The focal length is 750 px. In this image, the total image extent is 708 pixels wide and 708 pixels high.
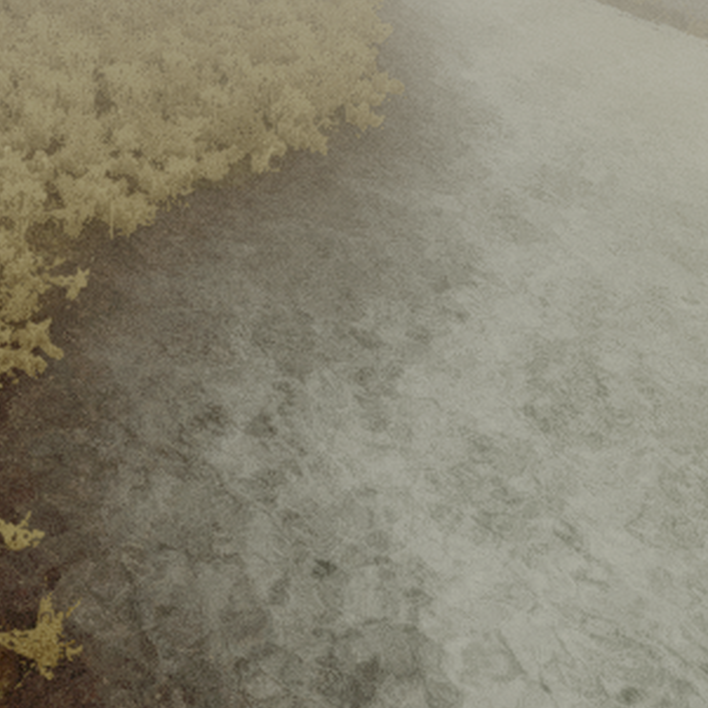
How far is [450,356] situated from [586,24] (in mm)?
15460

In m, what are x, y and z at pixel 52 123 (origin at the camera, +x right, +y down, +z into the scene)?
(-3.62, -2.78, 8.58)

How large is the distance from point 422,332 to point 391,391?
1078 millimetres

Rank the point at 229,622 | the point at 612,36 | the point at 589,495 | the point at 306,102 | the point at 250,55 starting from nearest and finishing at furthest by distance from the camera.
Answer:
the point at 229,622 → the point at 589,495 → the point at 306,102 → the point at 250,55 → the point at 612,36

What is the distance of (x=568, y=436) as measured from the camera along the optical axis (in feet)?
28.2

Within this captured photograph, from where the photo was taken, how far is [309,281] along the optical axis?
29.1 feet

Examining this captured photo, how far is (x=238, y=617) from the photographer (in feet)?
19.9

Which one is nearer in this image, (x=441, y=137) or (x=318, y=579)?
(x=318, y=579)

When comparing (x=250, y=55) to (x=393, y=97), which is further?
(x=393, y=97)

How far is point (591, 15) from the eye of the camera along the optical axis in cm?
2086

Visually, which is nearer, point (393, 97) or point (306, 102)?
point (306, 102)

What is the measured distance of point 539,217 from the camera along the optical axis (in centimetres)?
1162

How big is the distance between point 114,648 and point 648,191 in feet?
38.6

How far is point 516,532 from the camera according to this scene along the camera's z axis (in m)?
7.51

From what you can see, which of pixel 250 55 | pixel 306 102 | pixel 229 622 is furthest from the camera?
pixel 250 55

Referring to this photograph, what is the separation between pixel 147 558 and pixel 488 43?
14.2m

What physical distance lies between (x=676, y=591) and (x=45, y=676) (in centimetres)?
565

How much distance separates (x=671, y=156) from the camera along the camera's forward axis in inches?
598

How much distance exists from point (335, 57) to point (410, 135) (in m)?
2.07

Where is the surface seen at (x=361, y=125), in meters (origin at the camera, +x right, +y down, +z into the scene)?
(0.11, -3.70, 11.68)

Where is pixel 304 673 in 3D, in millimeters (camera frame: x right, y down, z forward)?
(-377, 2295, 5972)

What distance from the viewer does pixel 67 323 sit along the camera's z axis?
728 centimetres

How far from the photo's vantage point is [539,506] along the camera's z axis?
7.81 meters
